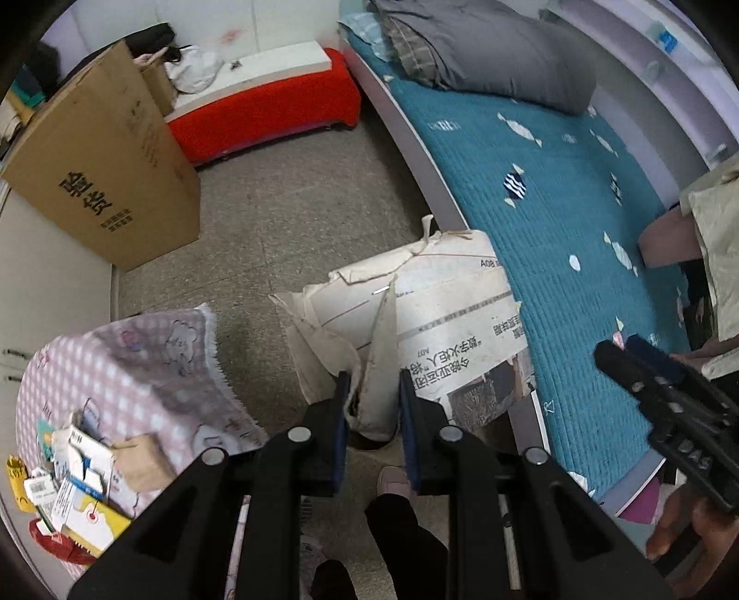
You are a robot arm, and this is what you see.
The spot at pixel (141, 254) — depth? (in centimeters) 85.8 cm
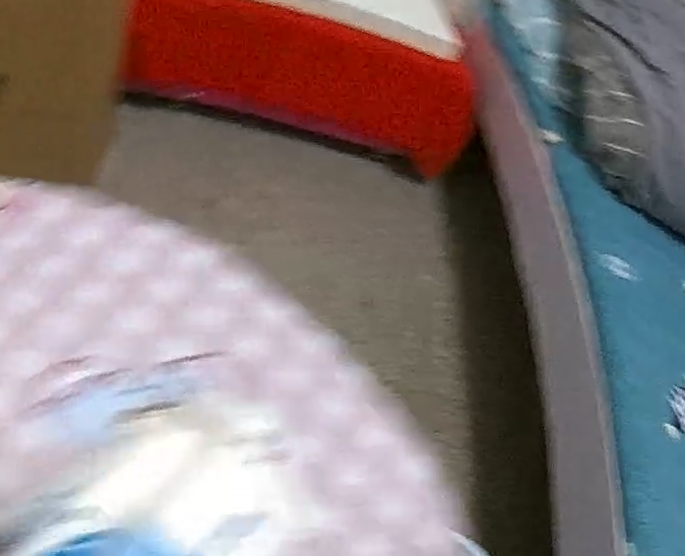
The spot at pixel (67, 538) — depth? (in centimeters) 20.3 cm
